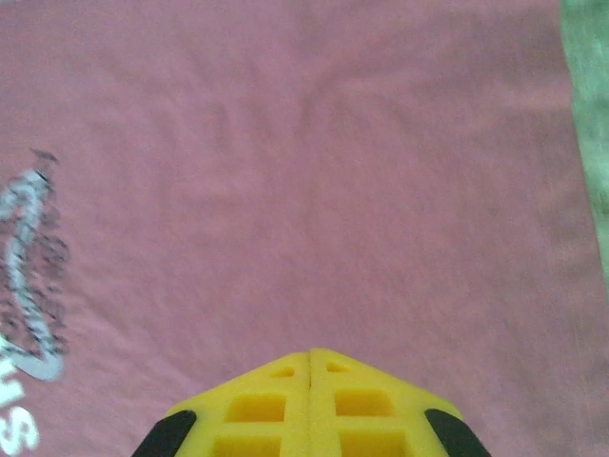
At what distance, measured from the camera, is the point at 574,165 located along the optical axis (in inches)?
6.83

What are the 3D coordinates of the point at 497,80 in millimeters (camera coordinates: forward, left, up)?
(183, -95, 74)

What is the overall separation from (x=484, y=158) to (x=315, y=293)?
0.110m

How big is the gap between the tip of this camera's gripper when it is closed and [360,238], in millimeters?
111

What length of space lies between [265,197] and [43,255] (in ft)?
0.524

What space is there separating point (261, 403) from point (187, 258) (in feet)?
0.527

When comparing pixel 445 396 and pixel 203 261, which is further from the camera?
pixel 203 261

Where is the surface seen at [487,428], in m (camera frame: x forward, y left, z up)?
(0.179, -0.088, -0.097)

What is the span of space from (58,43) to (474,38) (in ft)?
0.854

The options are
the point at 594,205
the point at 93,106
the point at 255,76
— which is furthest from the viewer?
the point at 93,106

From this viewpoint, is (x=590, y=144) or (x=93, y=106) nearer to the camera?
(x=590, y=144)

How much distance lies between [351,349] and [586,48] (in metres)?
0.186

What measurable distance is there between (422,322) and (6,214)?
0.917 ft

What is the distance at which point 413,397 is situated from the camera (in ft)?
0.221

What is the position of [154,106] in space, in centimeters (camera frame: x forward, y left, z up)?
(22.8, 9.3, 7.6)

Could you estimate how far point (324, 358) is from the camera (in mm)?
86

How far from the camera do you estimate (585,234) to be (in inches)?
6.76

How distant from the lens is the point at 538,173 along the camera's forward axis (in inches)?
6.97

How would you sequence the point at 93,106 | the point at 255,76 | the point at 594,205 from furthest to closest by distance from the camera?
1. the point at 93,106
2. the point at 255,76
3. the point at 594,205

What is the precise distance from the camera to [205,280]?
0.711ft

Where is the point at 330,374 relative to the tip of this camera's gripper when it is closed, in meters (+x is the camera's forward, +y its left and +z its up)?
(-0.016, -0.004, 0.005)

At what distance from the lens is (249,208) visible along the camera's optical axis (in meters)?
0.211

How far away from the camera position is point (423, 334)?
0.187m

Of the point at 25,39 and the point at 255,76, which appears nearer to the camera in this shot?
the point at 255,76

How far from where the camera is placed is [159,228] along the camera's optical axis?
0.737ft

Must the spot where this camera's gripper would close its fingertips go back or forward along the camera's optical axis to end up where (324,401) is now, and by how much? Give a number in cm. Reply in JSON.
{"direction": "back", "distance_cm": 2.7}

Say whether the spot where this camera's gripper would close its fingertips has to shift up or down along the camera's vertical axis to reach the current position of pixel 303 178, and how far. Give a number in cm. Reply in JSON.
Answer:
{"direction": "up", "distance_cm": 6.3}
